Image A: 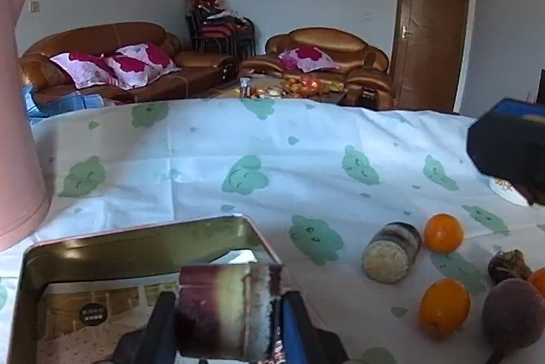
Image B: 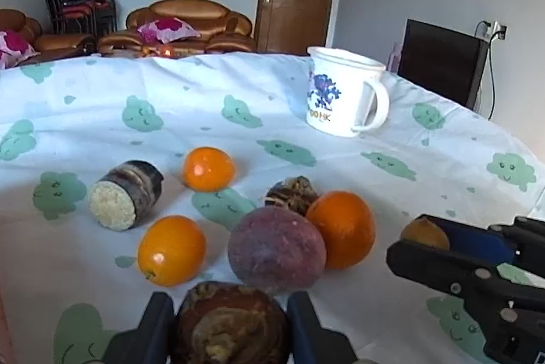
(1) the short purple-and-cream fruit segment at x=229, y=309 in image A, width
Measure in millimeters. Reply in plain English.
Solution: To fit around the short purple-and-cream fruit segment at x=229, y=309 in image A, the fingers should spread 31mm.
